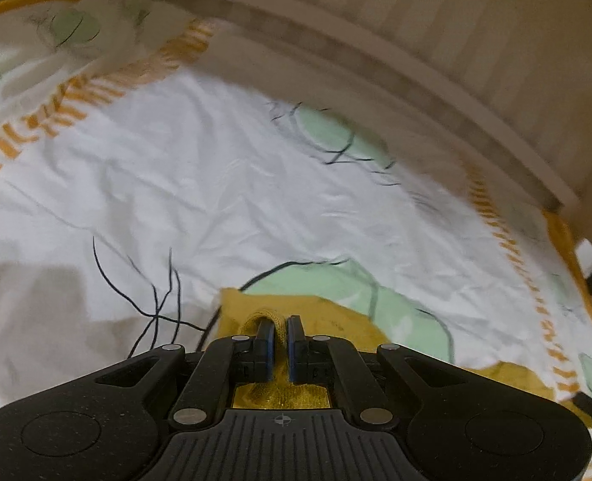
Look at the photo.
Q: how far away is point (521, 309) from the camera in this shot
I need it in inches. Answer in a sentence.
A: Seen from the camera, point (521, 309) lies at a depth of 15.3 inches.
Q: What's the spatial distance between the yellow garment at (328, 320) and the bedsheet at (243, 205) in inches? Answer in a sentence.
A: The distance from the yellow garment at (328, 320) to the bedsheet at (243, 205) is 5.3 inches.
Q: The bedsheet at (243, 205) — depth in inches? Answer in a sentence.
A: The camera sees the bedsheet at (243, 205) at a depth of 11.7 inches.
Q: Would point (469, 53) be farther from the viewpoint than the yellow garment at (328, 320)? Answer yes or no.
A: Yes.
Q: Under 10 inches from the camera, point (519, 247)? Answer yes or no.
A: No.
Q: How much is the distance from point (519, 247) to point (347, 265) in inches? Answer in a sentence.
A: Between point (519, 247) and point (347, 265), the distance is 21.9 inches.
